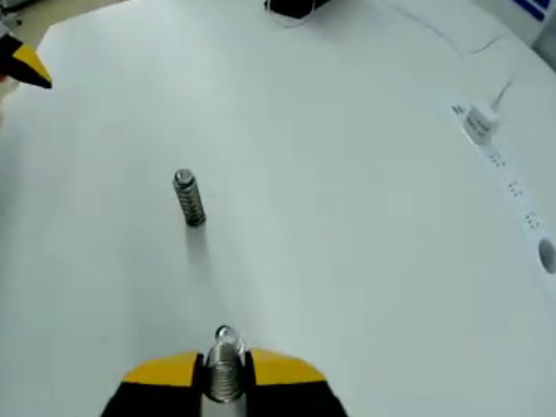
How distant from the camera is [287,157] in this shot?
28.2 cm

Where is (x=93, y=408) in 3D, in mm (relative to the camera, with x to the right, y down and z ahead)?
(-120, 141, 156)

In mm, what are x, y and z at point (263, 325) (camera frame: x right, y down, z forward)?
(-8, 79, 205)

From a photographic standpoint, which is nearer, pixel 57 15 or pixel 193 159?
pixel 193 159

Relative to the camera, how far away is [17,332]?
171 millimetres

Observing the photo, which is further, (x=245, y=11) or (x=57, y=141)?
(x=245, y=11)

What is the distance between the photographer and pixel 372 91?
0.347m

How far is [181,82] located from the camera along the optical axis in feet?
1.096

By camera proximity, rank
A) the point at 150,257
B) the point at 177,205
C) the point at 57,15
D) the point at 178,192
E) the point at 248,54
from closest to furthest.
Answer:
the point at 178,192, the point at 150,257, the point at 177,205, the point at 248,54, the point at 57,15

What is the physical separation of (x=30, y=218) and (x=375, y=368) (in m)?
0.317

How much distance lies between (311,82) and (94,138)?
0.250 meters

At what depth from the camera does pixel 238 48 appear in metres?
0.380

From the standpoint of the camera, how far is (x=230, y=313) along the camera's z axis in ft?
0.678

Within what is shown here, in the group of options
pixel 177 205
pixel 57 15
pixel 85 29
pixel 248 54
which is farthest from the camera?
pixel 57 15

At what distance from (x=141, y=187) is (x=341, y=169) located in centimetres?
17.9

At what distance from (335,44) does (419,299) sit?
353mm

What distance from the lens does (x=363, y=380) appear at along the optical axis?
7.42 inches

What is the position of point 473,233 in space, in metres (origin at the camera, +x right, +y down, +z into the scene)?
(0.186, 0.024, 0.256)

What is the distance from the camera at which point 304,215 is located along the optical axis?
9.90 inches

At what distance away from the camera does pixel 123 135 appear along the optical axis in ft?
0.936

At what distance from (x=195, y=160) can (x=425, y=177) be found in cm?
22.0

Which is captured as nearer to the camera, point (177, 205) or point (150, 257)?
point (150, 257)

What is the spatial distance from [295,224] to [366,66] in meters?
0.261
